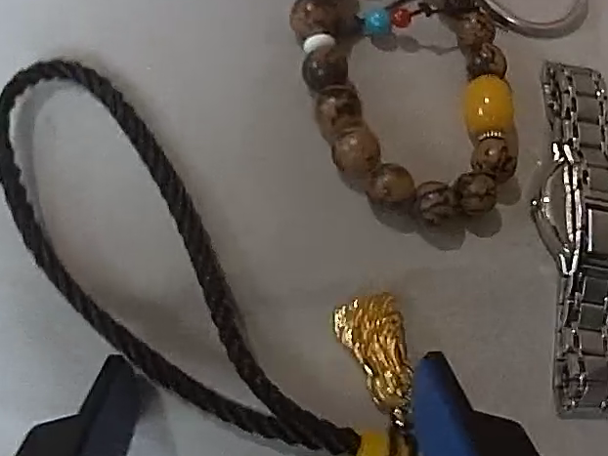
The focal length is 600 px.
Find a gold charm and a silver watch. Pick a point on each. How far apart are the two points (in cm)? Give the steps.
Gold charm: at (369, 323), depth ~ 12.9 cm
Silver watch: at (586, 244), depth ~ 13.8 cm
Difference in the image plane ~ 6.1 cm
Depth difference = 13.8 - 12.9 = 0.9 cm
Total distance = sqrt(difference in the image plane**2 + depth difference**2) = sqrt(6.1**2 + 0.9**2) = 6.2 cm
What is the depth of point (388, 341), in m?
0.127
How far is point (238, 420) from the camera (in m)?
0.120
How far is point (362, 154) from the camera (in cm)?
13.6
